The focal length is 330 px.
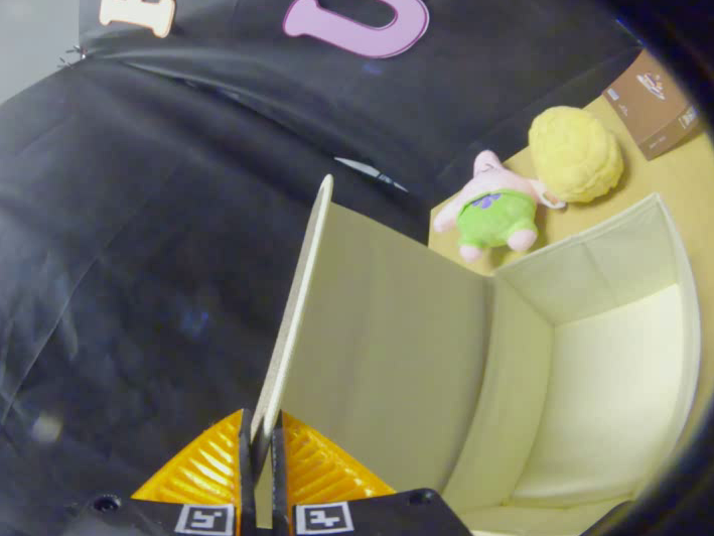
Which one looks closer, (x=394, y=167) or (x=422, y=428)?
(x=422, y=428)

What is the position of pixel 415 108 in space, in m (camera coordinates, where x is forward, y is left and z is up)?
(0.763, -0.181, 0.468)

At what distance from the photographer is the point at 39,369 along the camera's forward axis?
1.145 ft

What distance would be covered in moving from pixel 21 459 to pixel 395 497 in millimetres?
698

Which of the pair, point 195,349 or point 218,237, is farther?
point 218,237

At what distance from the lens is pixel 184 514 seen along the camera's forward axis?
5.1 centimetres

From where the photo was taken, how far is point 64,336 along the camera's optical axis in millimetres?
400

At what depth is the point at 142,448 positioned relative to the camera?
40.0 cm

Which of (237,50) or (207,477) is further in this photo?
(237,50)

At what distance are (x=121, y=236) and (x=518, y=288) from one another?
26.02 inches

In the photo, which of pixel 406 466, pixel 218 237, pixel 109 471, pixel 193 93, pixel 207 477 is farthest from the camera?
pixel 193 93

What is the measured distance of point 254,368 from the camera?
566 mm

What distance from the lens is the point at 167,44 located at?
636mm

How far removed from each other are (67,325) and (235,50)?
2.876 feet

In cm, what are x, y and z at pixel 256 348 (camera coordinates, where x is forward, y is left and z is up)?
(58.2, 18.4, -17.3)

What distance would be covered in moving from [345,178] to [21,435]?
3.367ft

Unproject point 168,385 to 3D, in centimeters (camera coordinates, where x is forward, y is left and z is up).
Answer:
(47.2, 31.7, -23.8)

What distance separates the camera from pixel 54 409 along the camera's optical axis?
1.108ft

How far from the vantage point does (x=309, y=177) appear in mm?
812

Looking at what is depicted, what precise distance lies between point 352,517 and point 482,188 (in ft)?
1.824

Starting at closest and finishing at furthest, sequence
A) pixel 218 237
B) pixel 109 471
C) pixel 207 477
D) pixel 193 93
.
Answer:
1. pixel 207 477
2. pixel 109 471
3. pixel 218 237
4. pixel 193 93

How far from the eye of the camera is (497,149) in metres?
0.787

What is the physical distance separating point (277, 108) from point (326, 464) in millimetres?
971
